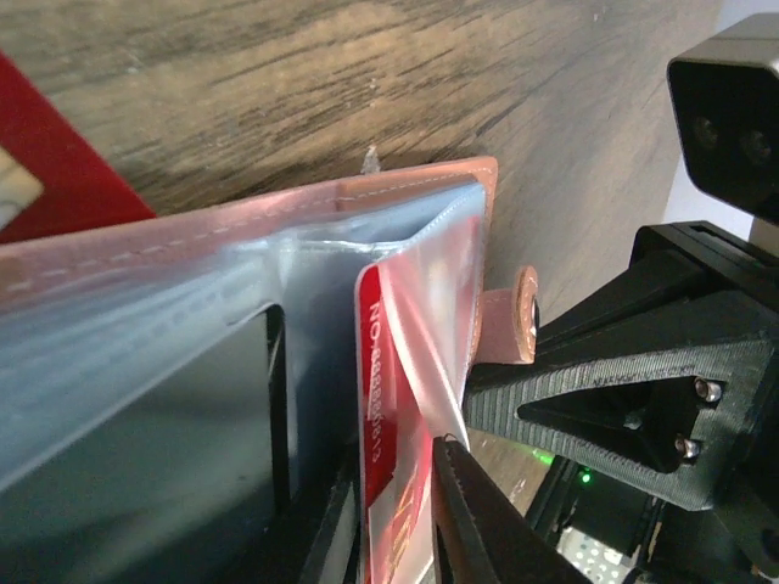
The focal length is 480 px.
Q: Calculate the end-effector-frame translation, excluding approach, that aligns the gripper with the red credit card at (61, 189). Answer in metres.
A: Left by 0.03m, up by 0.06m
Q: distance from camera to the red credit card at (61, 189) in metres?
A: About 0.04m
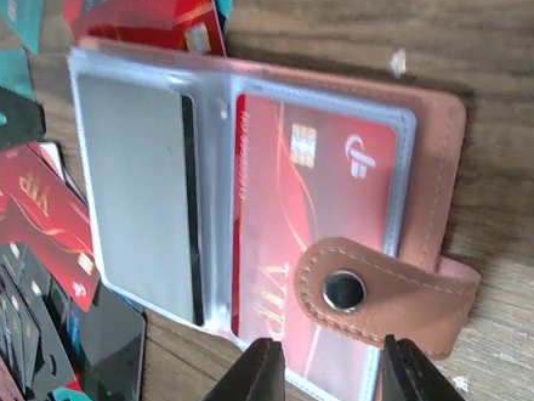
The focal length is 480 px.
Q: Calculate the end-effector-frame translation, excluding approach, that aligns the gripper with the red VIP card at (166, 12). Answer in metres.
A: Left by 0.06m, up by 0.06m
Q: distance from camera to the red VIP card at (166, 12) in metres?
A: About 0.16m
